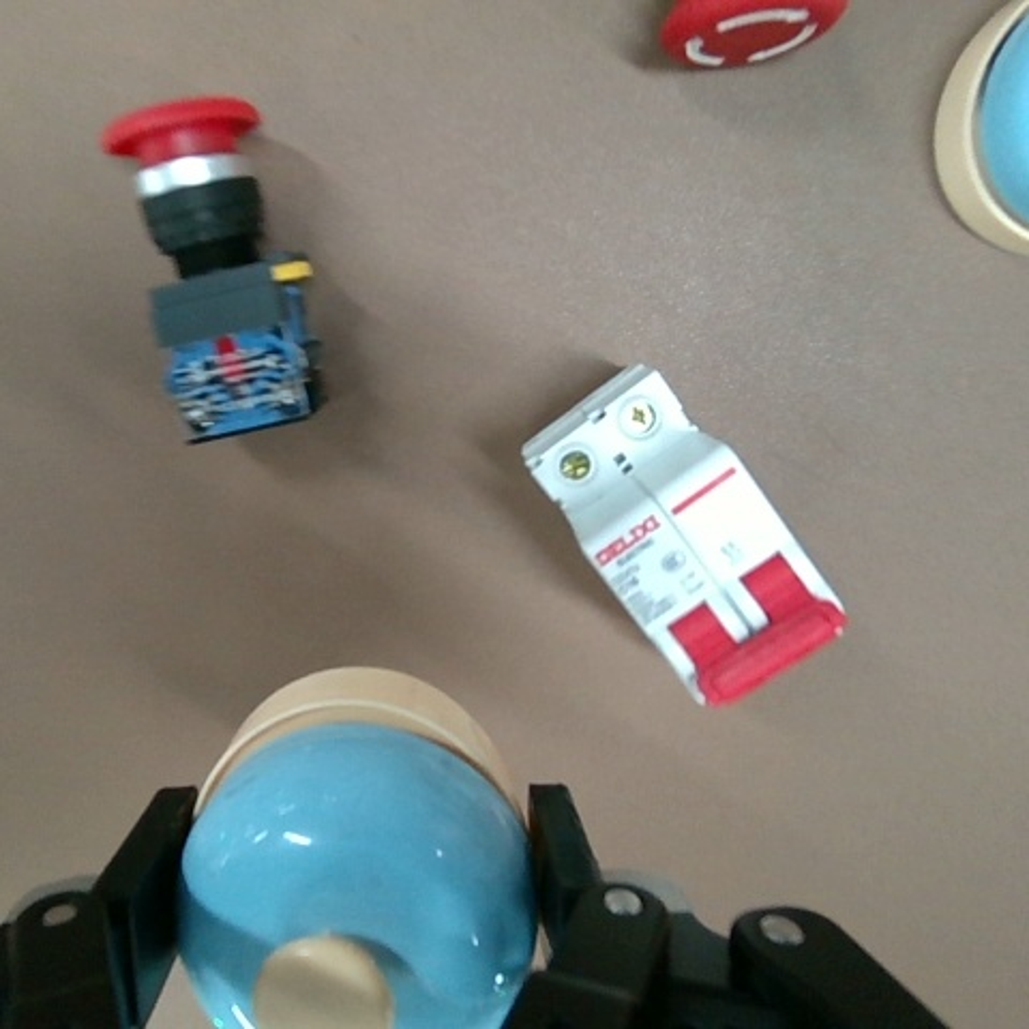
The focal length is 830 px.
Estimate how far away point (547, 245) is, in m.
0.214
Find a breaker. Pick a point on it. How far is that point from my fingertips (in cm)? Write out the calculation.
Where the fingertips would meet: pixel (361, 819), depth ~ 16.4 cm
Breaker: pixel (672, 519), depth ~ 16.5 cm
Ahead = object depth - fingertip depth = 16.5 - 16.4 = 0.1 cm
Right of the fingertips ~ 6.2 cm
Down from the fingertips ~ -5.9 cm
Total distance = sqrt(ahead**2 + right**2 + down**2) = sqrt(0.1**2 + 6.2**2 + (-5.9)**2) = 8.6 cm
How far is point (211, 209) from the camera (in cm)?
19.4
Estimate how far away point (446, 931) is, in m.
0.123
